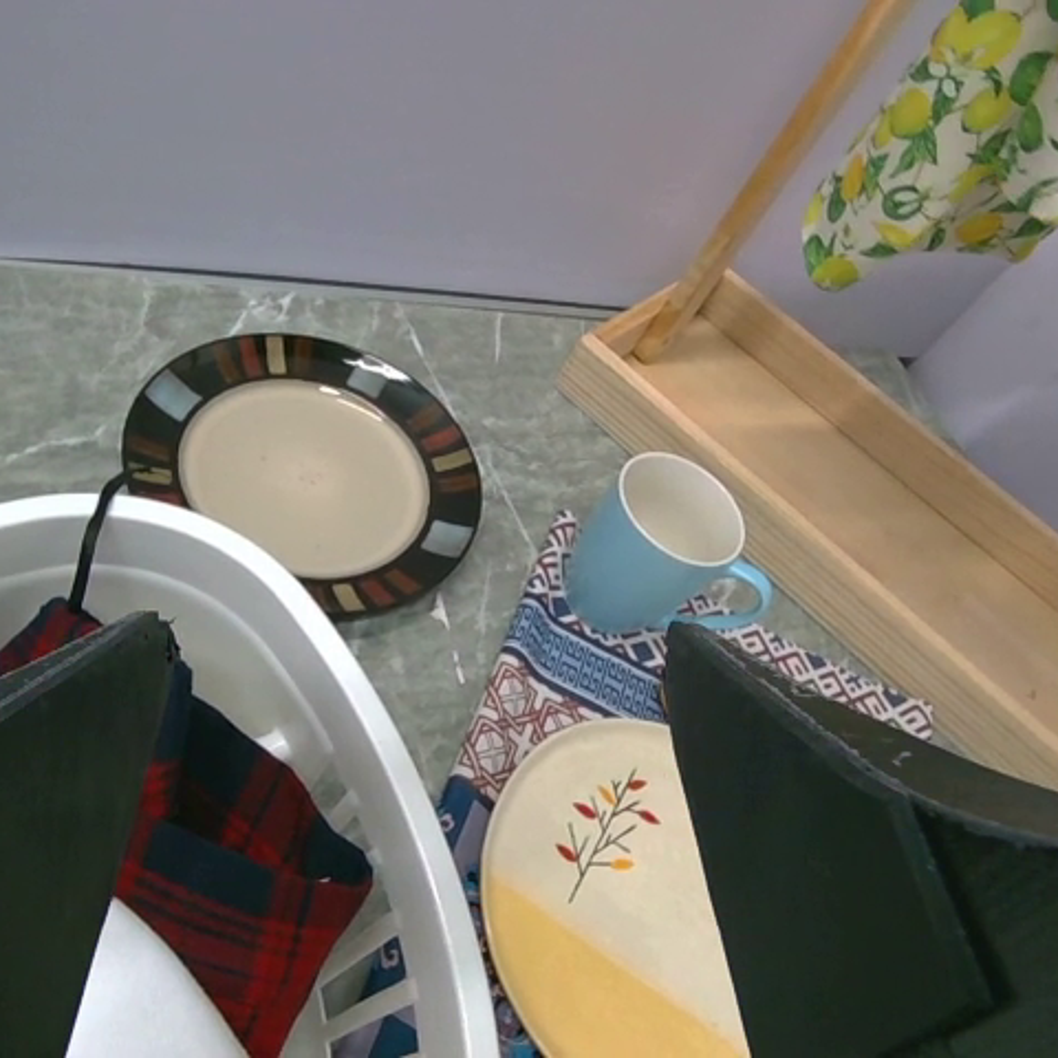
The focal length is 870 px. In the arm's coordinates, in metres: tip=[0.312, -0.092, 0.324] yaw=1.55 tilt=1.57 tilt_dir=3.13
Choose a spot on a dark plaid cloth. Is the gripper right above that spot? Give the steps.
Dark plaid cloth: at (239, 871)
Going straight down, the gripper lands at: (270, 894)
Gap right in the picture ≈ -0.010 m
Gap up in the picture ≈ 0.005 m
Picture right, in the arm's axes = (cos(yaw), sin(yaw)) = (cos(1.55), sin(1.55)) = (0.021, 1.000)
Picture up, in the arm's axes = (-sin(yaw), cos(yaw)) = (-1.000, 0.021)
Move = gap right × picture right + gap up × picture up = -0.010 × (0.021, 1.000) + 0.005 × (-1.000, 0.021) = (-0.005, -0.010) m
New position = tip + move = (0.312, -0.092) + (-0.005, -0.010) = (0.307, -0.102) m
Length of the move = √((-0.005)² + (-0.010)²) = 0.011 m
Lined up (within 0.02 m)? 0.011 < 0.02, so yes
